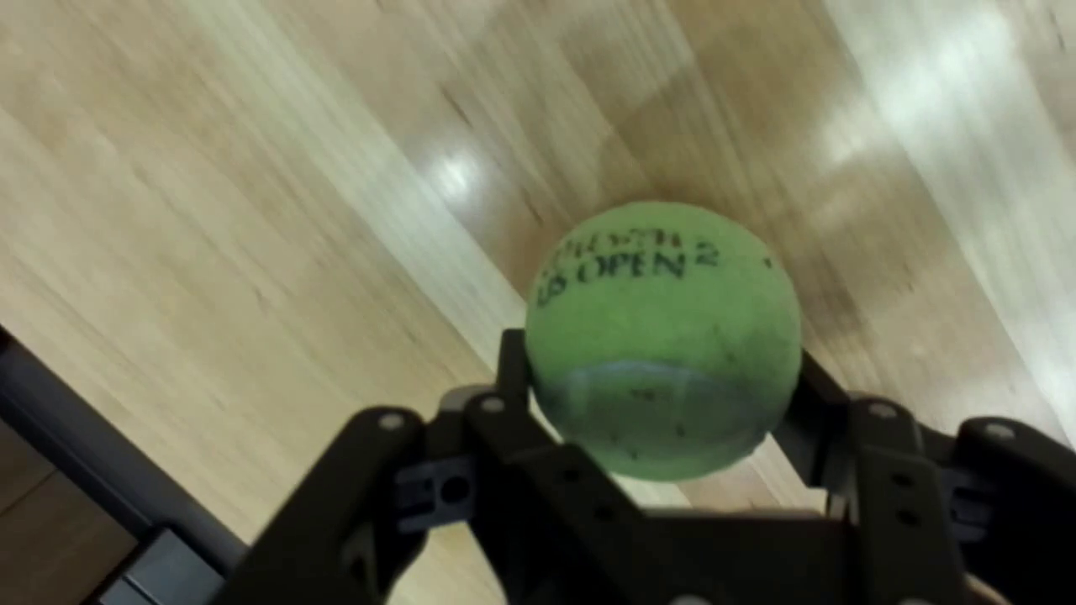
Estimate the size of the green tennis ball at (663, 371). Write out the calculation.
Real size ≈ 6.0 cm
Edge pixels: (663, 202), (663, 481)
Size in pixels = 481 - 202 = 279 px
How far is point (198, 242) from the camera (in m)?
0.217
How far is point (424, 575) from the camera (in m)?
0.281
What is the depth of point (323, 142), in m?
0.186
